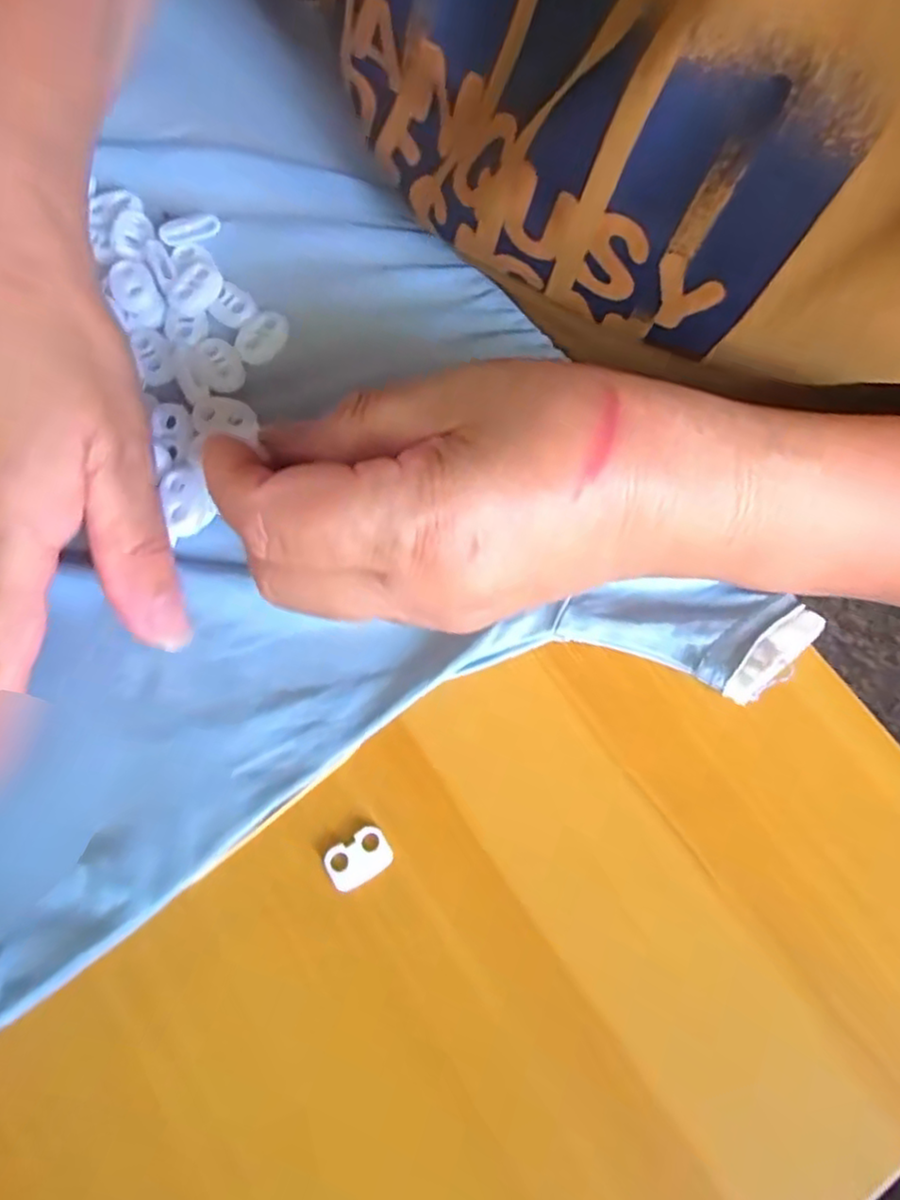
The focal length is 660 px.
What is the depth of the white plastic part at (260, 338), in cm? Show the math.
Endpoints: (260, 312), (260, 365)
Real span ≈ 1.9 cm
Apparent span = 365 − 312 = 53 px
Depth = focal length × real span ÷ apparent span = 660 × 1.9 ÷ 53 = 23.7 cm
